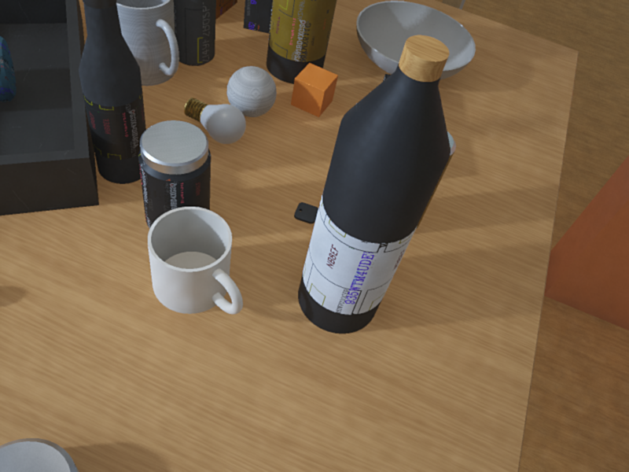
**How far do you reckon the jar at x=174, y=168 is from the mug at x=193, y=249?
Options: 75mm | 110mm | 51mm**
110mm

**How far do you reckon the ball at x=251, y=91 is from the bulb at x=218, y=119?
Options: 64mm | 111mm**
64mm

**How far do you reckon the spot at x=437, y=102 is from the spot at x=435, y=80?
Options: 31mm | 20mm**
20mm

